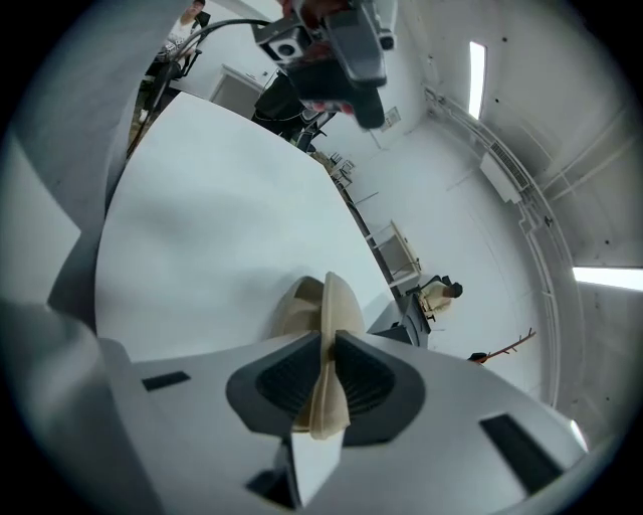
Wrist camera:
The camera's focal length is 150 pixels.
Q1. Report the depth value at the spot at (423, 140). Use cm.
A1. about 254.5 cm

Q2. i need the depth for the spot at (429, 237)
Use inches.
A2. about 104.3 in

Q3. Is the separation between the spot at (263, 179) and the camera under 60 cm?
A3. yes

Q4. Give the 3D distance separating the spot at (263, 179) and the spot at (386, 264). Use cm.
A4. about 331.8 cm

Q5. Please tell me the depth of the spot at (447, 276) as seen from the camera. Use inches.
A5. about 86.7 in

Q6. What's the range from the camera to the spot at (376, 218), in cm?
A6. about 327.2 cm

